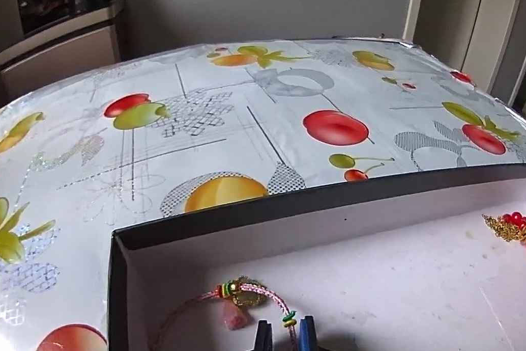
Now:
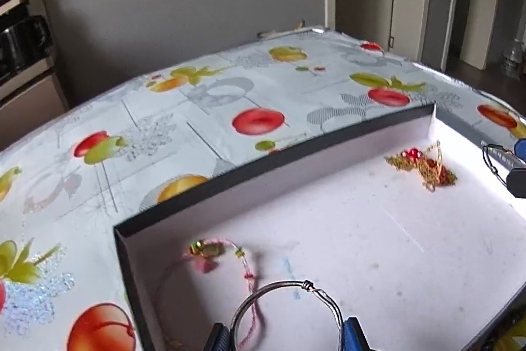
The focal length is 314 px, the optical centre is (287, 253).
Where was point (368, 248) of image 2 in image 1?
[457, 342]
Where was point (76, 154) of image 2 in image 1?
[107, 113]
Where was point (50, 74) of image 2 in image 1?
[109, 25]
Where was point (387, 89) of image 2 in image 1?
[482, 130]
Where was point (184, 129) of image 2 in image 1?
[243, 114]
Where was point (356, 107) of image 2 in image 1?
[450, 142]
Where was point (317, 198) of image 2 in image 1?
[404, 254]
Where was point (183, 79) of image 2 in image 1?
[251, 57]
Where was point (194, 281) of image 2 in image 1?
[215, 338]
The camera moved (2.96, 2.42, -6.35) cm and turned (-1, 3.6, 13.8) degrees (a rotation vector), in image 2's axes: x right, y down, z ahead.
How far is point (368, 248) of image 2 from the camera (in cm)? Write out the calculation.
Match in image 1: (457, 342)
Lens distortion: too large to triangulate
Depth by eye ≈ 20.2 cm
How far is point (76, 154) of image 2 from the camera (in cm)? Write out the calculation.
Match in image 1: (107, 113)
Lens distortion: too large to triangulate
Depth by eye ≈ 31.1 cm
